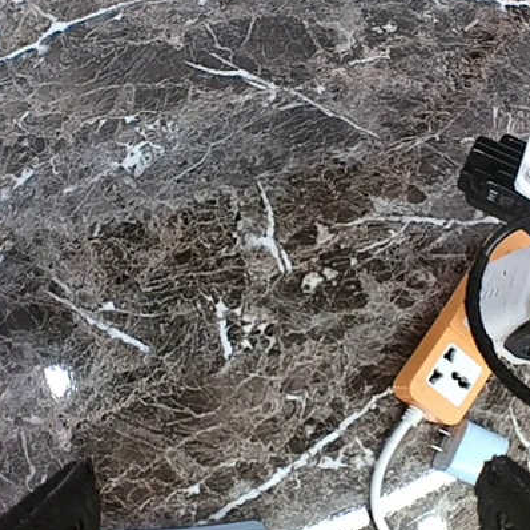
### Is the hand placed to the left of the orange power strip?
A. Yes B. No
A.

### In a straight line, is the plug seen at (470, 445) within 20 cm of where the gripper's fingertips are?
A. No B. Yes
A.

